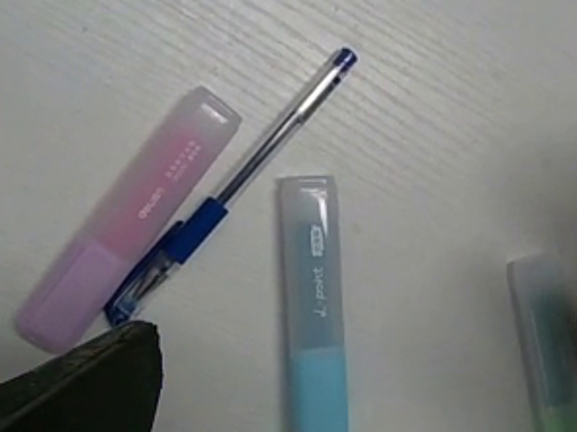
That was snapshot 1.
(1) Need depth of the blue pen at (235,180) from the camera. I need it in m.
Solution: 0.322 m
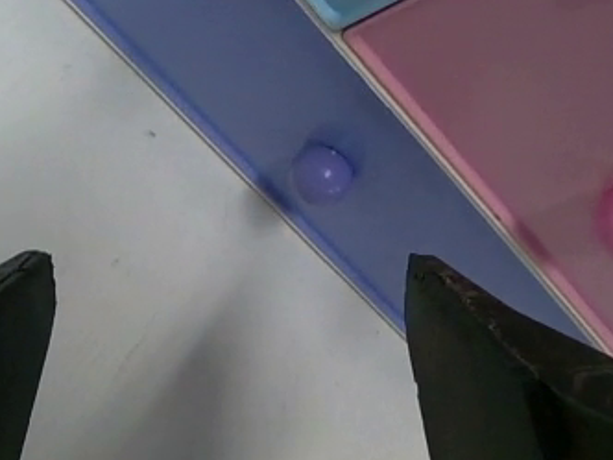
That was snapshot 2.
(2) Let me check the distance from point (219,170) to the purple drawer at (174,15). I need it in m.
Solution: 0.061 m
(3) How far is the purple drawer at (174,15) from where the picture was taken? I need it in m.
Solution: 0.198 m
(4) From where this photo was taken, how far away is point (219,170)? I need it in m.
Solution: 0.243 m
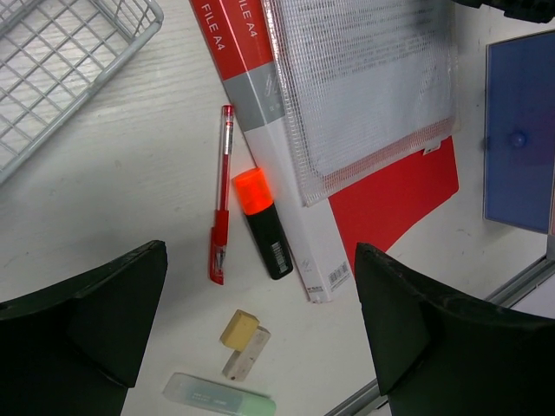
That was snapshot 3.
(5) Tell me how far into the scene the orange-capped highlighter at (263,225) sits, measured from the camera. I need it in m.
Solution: 0.292 m
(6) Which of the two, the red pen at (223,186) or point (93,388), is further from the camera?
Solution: the red pen at (223,186)
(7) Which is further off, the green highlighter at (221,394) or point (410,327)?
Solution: the green highlighter at (221,394)
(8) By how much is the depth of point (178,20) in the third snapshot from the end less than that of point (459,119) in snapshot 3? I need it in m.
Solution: 0.079 m
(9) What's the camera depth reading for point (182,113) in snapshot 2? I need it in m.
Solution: 0.234 m
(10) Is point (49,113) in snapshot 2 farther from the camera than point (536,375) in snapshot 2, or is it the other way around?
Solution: point (49,113) in snapshot 2
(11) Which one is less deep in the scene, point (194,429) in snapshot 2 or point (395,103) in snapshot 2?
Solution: point (395,103) in snapshot 2
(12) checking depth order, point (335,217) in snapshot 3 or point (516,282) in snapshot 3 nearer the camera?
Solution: point (335,217) in snapshot 3
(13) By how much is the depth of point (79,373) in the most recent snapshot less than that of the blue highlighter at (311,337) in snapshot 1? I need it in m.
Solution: 0.237 m
